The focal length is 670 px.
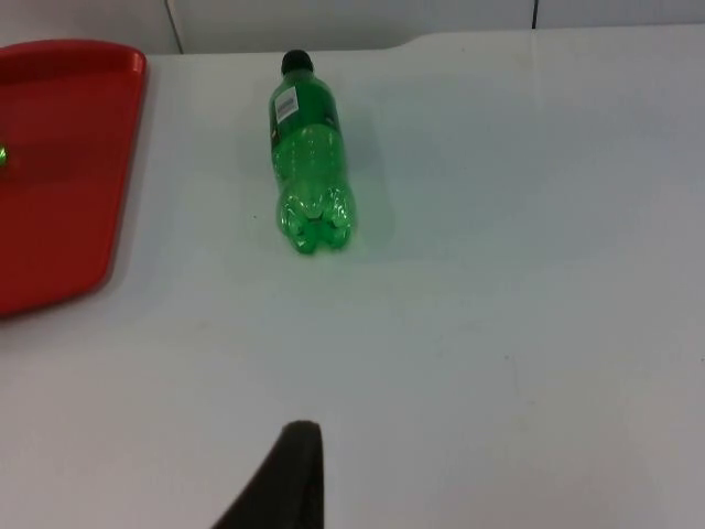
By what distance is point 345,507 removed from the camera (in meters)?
0.400

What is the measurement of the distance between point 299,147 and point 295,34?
28.0cm

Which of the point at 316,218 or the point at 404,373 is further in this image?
the point at 316,218

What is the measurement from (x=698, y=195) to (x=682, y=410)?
8.07 inches

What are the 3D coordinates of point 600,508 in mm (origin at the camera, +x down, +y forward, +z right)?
(128, 386, 142)

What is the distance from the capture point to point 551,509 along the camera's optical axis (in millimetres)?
388

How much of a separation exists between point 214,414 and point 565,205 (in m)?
0.321

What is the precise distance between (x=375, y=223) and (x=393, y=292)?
7.7 cm

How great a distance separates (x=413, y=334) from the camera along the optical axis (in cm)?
47.8

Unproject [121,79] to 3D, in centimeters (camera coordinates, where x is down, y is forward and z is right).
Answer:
(-22.0, 73.1, -24.8)

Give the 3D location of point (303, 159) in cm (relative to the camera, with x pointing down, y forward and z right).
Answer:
(-9.9, 53.5, -3.8)

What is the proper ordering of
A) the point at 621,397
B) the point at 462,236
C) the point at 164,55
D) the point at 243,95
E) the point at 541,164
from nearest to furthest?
the point at 621,397 → the point at 462,236 → the point at 541,164 → the point at 243,95 → the point at 164,55

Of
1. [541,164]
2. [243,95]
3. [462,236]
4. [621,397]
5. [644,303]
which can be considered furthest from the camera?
[243,95]

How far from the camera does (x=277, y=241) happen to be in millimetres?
552

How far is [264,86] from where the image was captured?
703 mm

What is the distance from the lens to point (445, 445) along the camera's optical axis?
420 millimetres

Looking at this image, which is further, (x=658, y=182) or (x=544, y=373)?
(x=658, y=182)

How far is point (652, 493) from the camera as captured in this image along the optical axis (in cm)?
38.9

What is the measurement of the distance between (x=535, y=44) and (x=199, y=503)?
56.2cm

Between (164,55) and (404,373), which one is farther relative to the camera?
(164,55)

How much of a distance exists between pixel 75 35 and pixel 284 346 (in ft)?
1.731

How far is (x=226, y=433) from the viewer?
44.0 cm

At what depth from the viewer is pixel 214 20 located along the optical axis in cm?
75.7
